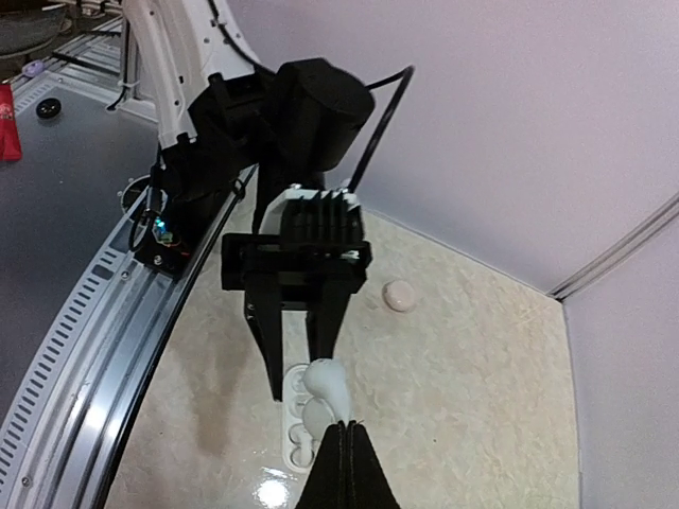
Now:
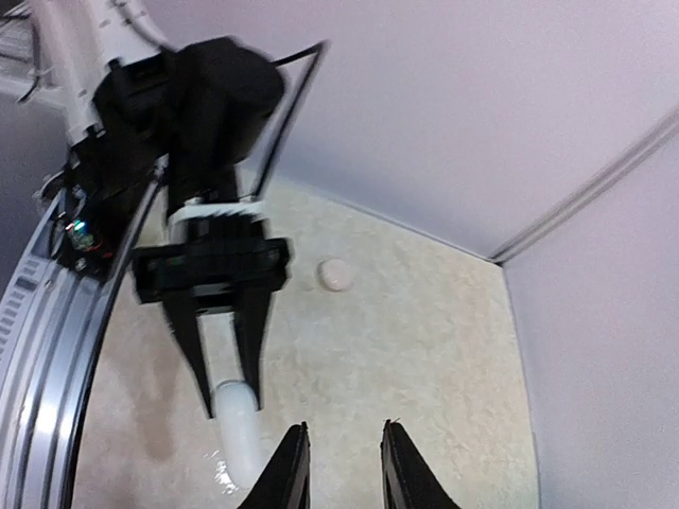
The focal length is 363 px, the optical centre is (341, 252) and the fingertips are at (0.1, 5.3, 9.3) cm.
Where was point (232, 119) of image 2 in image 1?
[326, 129]
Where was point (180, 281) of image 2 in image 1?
[267, 266]
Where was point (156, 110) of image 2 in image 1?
[252, 121]
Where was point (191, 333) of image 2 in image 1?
[271, 318]
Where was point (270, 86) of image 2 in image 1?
[361, 101]
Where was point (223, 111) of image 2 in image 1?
[318, 121]
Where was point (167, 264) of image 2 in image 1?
[257, 250]
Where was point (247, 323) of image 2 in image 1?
[324, 315]
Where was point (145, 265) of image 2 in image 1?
[236, 250]
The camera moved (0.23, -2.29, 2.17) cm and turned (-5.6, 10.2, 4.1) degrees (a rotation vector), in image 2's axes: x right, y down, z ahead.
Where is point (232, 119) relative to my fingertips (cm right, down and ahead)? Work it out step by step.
Match in image 1: (326, 129)
Lens distortion: too large to triangulate
Depth by eye ≈ 19.1 cm
Right of the camera ≈ -6.2 cm
Down from the camera ≈ -7.6 cm
Offset = (right, down, depth) − fingertips = (-6.2, -7.6, 19.1) − (0.1, 5.3, 9.3) = (-6.3, -12.9, 9.8) cm
Between the fingers? no
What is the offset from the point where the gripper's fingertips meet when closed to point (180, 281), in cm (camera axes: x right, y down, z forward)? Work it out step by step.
Match in image 1: (267, 266)
Lens distortion: small
Corrected for the turn = (267, 266) rotated by (5.6, -10.2, -4.1) degrees = (196, 238)
Disparity in y = 238 − 281 = -43 px
Pixels from centre = 238 − 252 = -14 px
Depth = (focal length × move down − pixels from centre × move ahead) ÷ disparity = (363 × (-2.29) − (-14) × 2.17) ÷ (-43) = (-831.27 − (-30.38)) ÷ (-43) = -800.89 ÷ (-43) = 18.6 cm
Right of the camera ≈ -8.8 cm
Down from the camera ≈ 1.6 cm
Offset = (right, down, depth) − fingertips = (-8.8, 1.6, 18.6) − (0.1, 5.3, 9.3) = (-8.9, -3.7, 9.3) cm
Between the fingers? no
